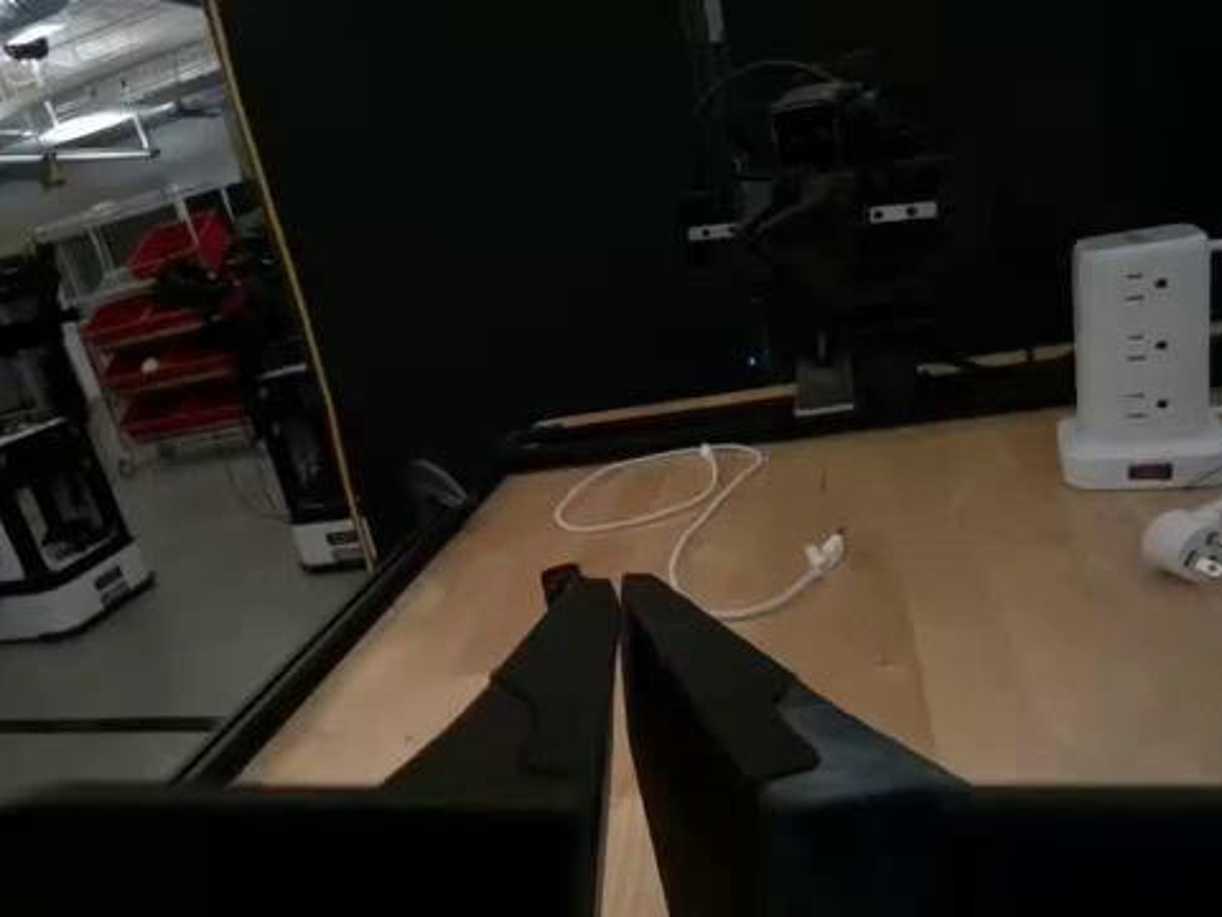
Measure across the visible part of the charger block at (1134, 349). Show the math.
True span ≈ 15.3 cm
Opposite edges: (1120, 232), (1152, 487)
Span in the image = √((1152 - 1120)² + (487 - 232)²) = 257 px
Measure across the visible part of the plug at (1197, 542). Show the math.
True span ≈ 3.5 cm
Opposite edges: (1197, 510), (1197, 582)
Span in the image = 582 - 510 = 72 px
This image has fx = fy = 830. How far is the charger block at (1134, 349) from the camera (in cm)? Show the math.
Depth = focal length × true span / span in the image = 830 × 15.3 / 257 = 49.4 cm
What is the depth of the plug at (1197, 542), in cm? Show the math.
Depth = focal length × true span / span in the image = 830 × 3.5 / 72 = 40.3 cm
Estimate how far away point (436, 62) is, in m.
1.269
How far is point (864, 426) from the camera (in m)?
0.702
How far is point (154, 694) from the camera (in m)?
2.310
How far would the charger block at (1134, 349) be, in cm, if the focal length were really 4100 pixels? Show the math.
Depth = focal length × true span / span in the image = 4100 × 15.3 / 257 = 244.1 cm
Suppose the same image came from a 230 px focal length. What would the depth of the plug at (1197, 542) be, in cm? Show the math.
Depth = focal length × true span / span in the image = 230 × 3.5 / 72 = 11.2 cm
